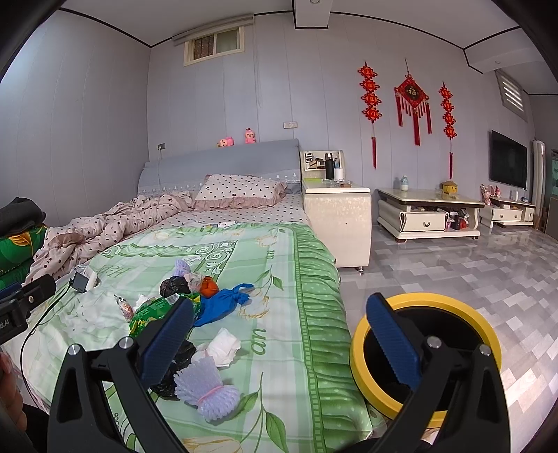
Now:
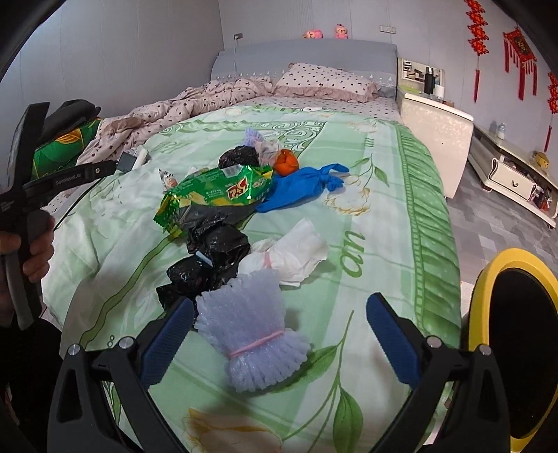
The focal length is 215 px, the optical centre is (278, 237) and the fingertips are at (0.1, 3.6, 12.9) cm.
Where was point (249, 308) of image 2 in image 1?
[202, 375]
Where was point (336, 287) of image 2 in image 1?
[250, 362]
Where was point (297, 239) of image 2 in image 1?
[220, 340]
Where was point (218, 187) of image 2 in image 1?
[166, 313]
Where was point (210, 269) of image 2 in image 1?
[174, 365]
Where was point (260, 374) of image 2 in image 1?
[216, 408]
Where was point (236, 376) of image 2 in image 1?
[204, 410]
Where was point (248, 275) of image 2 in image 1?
[198, 361]
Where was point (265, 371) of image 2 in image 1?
[219, 407]
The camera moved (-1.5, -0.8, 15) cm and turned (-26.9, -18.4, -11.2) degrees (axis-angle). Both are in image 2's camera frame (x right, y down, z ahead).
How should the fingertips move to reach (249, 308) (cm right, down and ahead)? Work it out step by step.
Match in image 1: (202, 375)
Lens distortion: too large to triangulate
Depth by eye ~ 12.8 cm
Right of the camera ~ -1.8 cm
Down from the camera ~ 4.4 cm
Offset = (right, down, depth) - fingertips = (-1.8, 4.4, 12.8) - (0.1, 3.6, 12.9) = (-1.9, 0.8, -0.1) cm
Between the fingers? yes
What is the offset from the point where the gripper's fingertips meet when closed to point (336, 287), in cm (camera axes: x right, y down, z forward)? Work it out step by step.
Match in image 1: (250, 362)
Lens distortion: too large to triangulate
Depth by eye ~ 18.5 cm
Right of the camera ~ 5.2 cm
Down from the camera ~ 4.5 cm
Offset = (right, down, depth) - fingertips = (5.2, 4.5, 18.5) - (0.1, 3.6, 12.9) = (5.1, 0.9, 5.6) cm
Between the fingers? no
